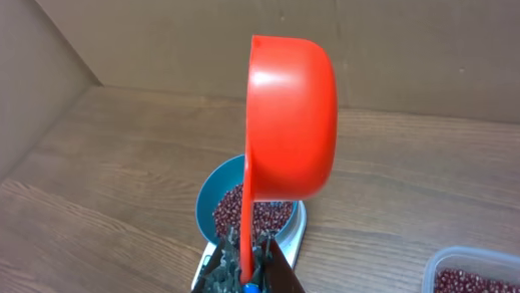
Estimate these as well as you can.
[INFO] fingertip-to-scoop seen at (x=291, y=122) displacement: 0.010m to the right; 0.037m up; 0.009m forward
